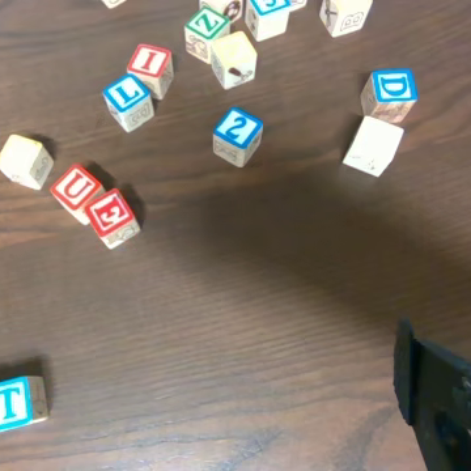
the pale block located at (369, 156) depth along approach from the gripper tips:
24.6 centimetres.
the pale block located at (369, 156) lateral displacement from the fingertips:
Right 14.6 centimetres.
